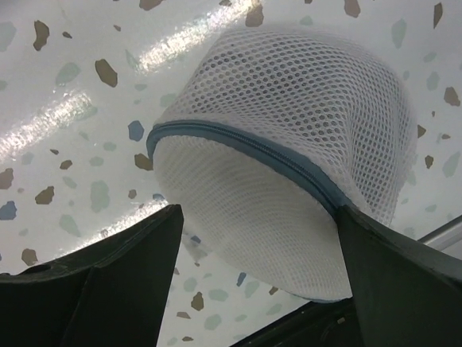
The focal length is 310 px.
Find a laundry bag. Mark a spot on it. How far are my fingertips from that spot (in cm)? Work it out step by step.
Where the fingertips would meet: at (257, 209), depth ≈ 14.9 cm
Laundry bag: at (290, 126), depth ≈ 14.9 cm
Ahead = object depth − fingertip depth = 14.9 − 14.9 = 0.0 cm
Right of the fingertips ≈ 1.6 cm
Down from the fingertips ≈ -3.9 cm
Total distance = √(ahead² + right² + down²) = √(0.0² + 1.6² + (-3.9)²) = 4.2 cm
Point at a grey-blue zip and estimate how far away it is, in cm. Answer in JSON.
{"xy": [287, 162], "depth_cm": 13.3}
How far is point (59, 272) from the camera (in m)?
0.067
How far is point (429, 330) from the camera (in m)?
0.068
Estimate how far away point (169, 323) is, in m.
0.293
